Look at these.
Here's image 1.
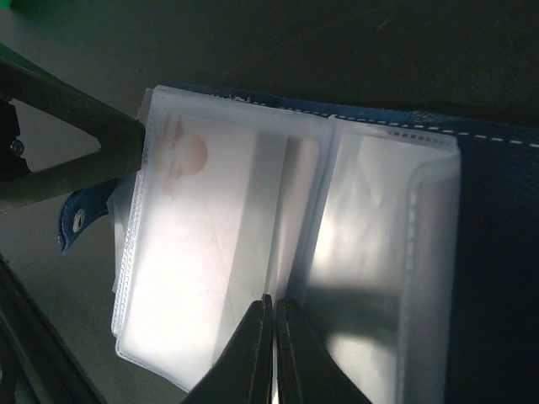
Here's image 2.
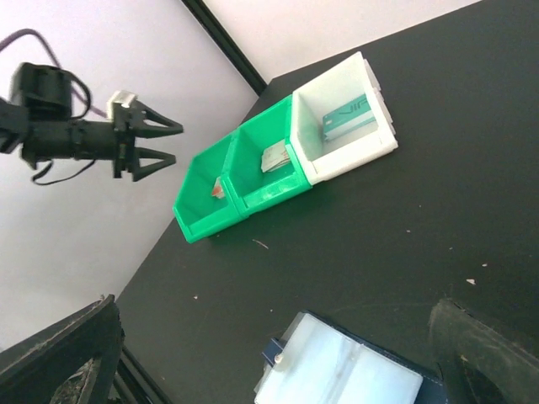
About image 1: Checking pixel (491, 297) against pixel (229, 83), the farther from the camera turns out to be pixel (229, 83).
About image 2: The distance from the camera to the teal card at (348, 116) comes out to 512 mm.
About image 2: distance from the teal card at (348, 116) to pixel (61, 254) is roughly 602 mm
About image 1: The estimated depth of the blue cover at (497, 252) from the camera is 68 mm.
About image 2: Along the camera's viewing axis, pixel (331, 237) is 401 mm out.
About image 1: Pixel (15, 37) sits 271 mm from the camera.
